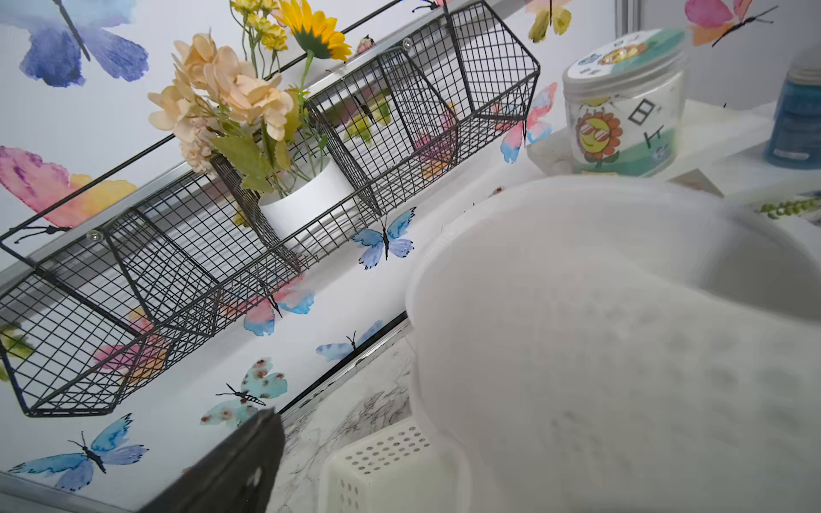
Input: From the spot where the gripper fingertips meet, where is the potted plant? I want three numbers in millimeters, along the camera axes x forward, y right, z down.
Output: (119, -138, -154)
